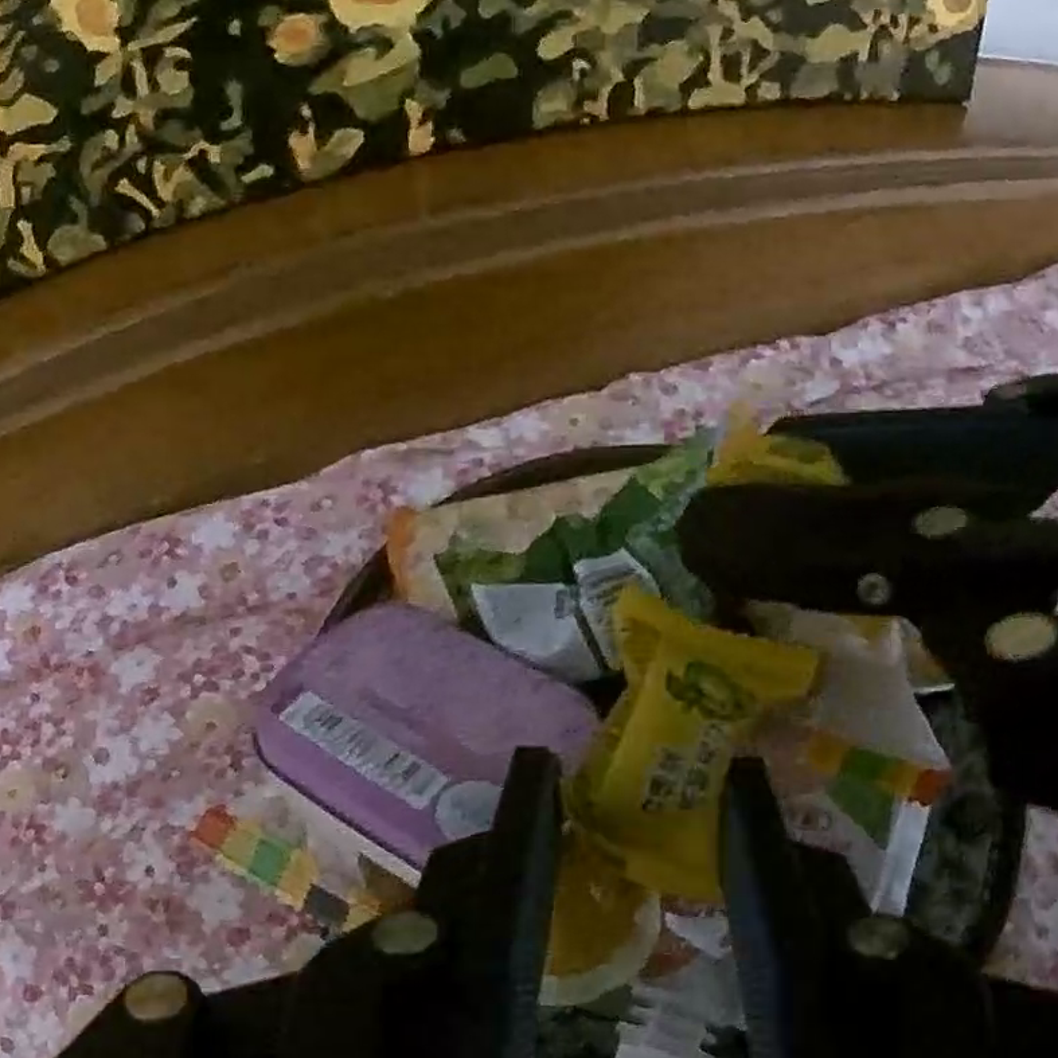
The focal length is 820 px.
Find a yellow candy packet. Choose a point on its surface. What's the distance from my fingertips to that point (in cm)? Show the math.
Where the fingertips would meet: at (627, 777), depth ~ 13.1 cm
Yellow candy packet: at (645, 791), depth ~ 11.3 cm
Forward = object depth - fingertip depth = 11.3 - 13.1 = -1.8 cm
Right of the fingertips ~ 0.3 cm
Down from the fingertips ~ -0.3 cm
Distance = sqrt(forward**2 + right**2 + down**2) = sqrt((-1.8)**2 + 0.3**2 + (-0.3)**2) = 1.8 cm
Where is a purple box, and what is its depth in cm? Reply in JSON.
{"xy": [398, 718], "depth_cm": 13.7}
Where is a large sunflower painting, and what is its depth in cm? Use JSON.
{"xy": [32, 3], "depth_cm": 12.2}
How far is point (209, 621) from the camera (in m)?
0.20
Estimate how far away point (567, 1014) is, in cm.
15.4
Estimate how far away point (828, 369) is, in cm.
25.4
